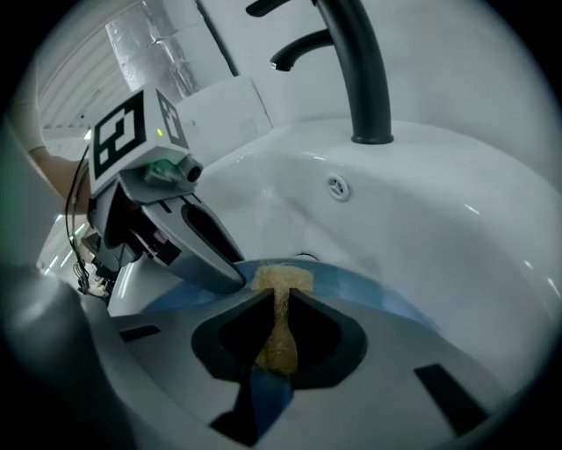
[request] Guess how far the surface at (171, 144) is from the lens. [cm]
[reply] roughly 30.0 cm
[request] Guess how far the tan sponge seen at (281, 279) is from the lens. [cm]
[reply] roughly 11.6 cm
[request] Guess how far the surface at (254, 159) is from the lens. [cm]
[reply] roughly 28.8 cm
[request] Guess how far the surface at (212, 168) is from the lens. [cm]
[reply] roughly 31.0 cm
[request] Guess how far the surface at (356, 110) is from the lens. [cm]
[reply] roughly 9.5 cm
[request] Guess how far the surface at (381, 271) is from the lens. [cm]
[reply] roughly 10.7 cm
